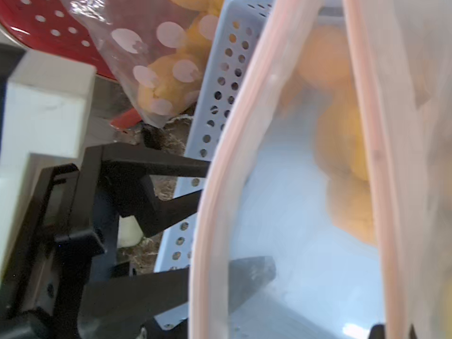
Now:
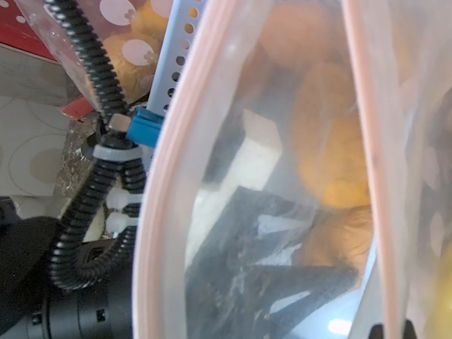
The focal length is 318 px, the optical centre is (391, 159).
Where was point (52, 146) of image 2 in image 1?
hidden
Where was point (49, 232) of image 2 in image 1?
moved
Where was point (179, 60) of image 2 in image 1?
[221, 80]
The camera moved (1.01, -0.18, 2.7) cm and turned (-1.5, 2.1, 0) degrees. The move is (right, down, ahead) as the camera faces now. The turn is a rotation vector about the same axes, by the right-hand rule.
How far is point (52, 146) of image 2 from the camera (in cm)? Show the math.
Match in image 1: hidden, so can't triangulate
Depth by eye ~ 53.8 cm
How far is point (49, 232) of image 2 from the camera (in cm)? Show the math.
Match in image 1: it moved, so can't triangulate
Depth by eye ~ 13.8 cm
